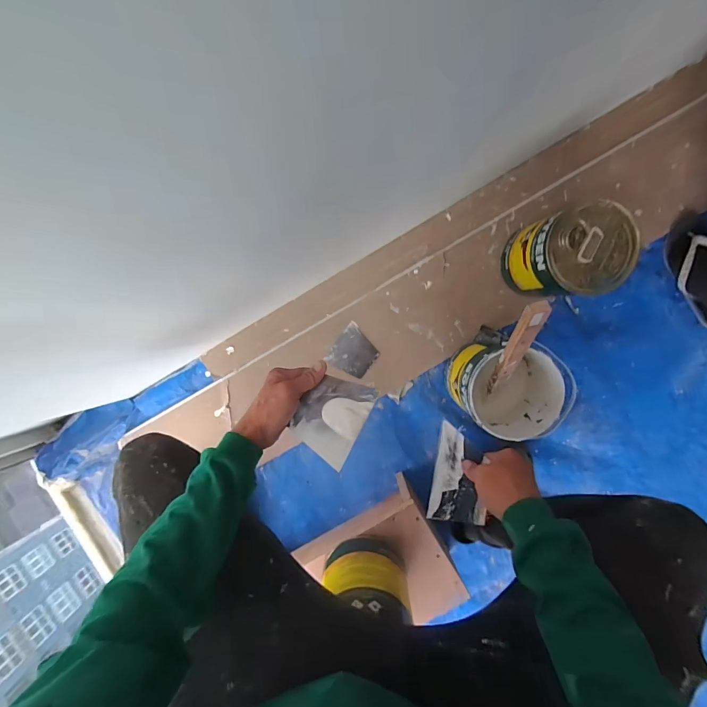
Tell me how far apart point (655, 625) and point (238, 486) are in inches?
17.67

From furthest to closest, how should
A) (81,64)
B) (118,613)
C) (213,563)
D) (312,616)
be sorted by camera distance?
(81,64), (312,616), (213,563), (118,613)

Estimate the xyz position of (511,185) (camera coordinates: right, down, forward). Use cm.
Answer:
(35.5, -37.9, 85.0)

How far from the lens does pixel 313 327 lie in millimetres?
867

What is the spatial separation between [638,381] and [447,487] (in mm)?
630

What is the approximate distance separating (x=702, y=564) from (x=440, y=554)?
0.41m

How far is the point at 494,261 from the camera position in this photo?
85.2 centimetres

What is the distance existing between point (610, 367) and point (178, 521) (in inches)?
36.18

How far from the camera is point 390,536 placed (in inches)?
29.02

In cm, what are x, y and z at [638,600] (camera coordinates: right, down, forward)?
(29.8, 25.9, 39.6)

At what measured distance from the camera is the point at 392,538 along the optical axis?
0.74 meters

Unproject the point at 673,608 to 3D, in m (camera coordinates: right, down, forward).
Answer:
(0.330, 0.263, 0.389)

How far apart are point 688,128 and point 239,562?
121.1 centimetres

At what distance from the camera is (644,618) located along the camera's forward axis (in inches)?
15.16

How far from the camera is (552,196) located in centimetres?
84.3

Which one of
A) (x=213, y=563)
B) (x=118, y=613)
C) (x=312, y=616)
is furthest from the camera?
(x=312, y=616)

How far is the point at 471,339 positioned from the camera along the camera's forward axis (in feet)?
2.84

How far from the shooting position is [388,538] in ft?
2.43

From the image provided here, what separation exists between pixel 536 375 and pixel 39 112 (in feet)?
3.15

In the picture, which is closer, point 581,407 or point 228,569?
point 228,569

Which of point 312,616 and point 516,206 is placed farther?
point 516,206

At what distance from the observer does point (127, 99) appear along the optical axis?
0.67 metres

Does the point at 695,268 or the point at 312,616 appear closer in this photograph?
the point at 312,616
